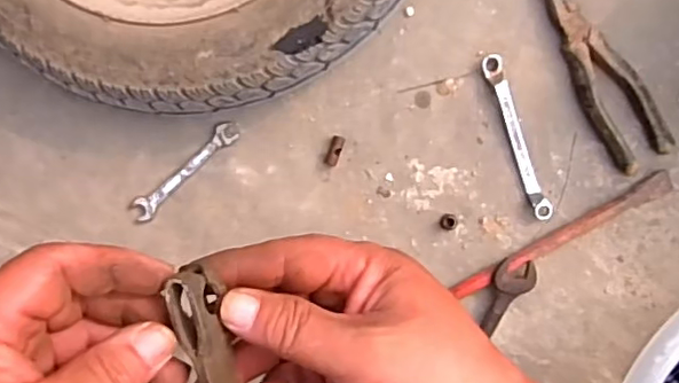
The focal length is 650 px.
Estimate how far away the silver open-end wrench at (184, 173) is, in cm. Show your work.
Edge pixels: (134, 218), (233, 124)
Actual size parallel to the image plane: about 12.1 cm
Size in the image = sqrt((233 - 134)^2 + (218 - 124)^2) = 137 px
Depth = focal length * actual size / size in the image = 650 * 12.1 / 137 = 57.4 cm
